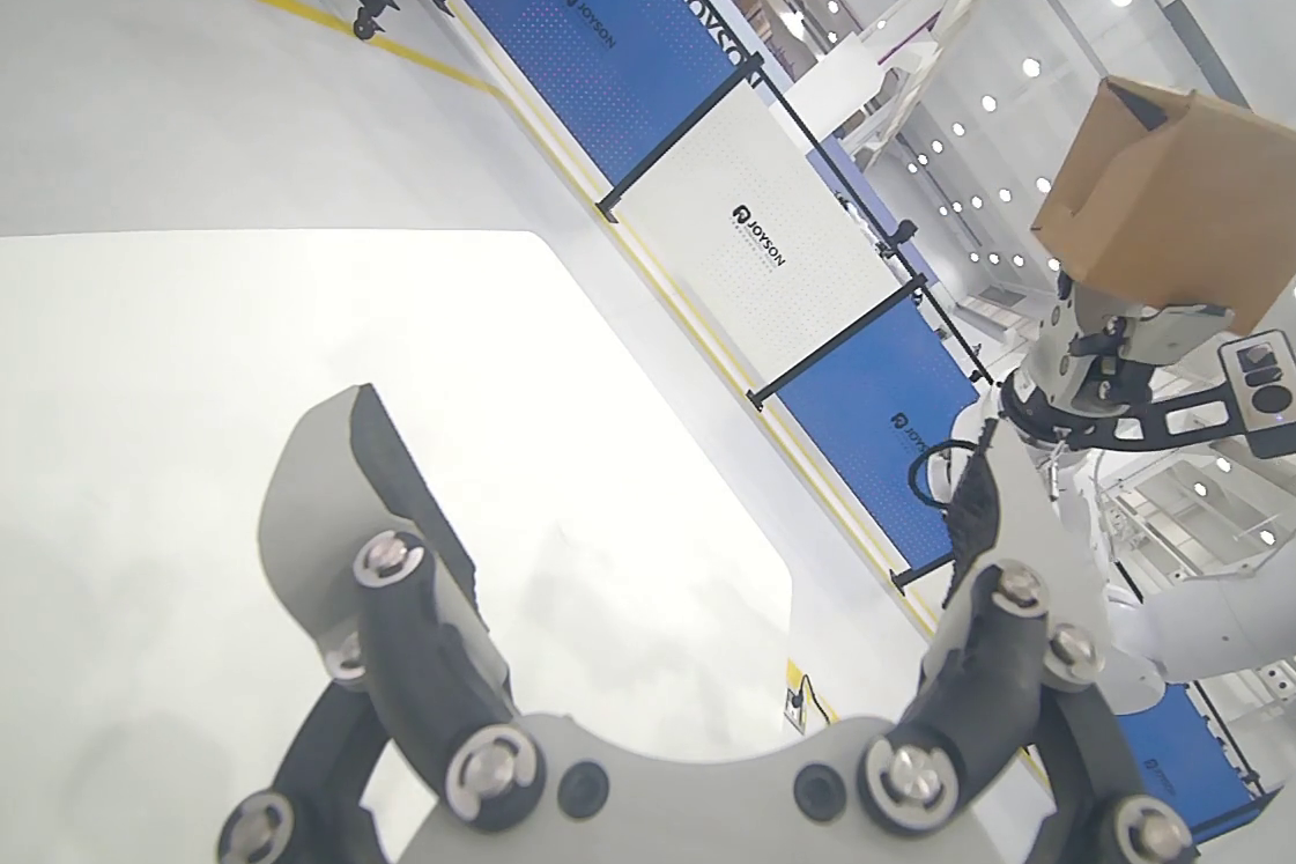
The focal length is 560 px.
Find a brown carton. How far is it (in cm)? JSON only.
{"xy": [1179, 198], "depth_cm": 20.8}
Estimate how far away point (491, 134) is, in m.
2.561
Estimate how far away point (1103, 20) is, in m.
4.601
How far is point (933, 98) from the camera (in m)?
6.374
